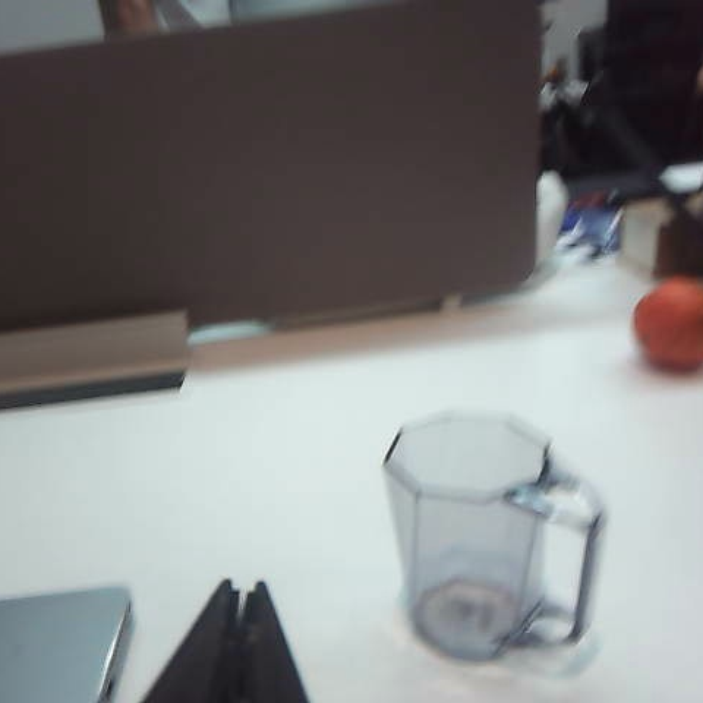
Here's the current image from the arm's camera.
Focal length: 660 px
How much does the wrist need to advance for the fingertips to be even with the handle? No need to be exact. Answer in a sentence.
Projected onto the approach axis, the distance from the fingertips to the handle comes to 160 mm.
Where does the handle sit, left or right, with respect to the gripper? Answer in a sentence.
To grasp the handle, the jaws have to slide right.
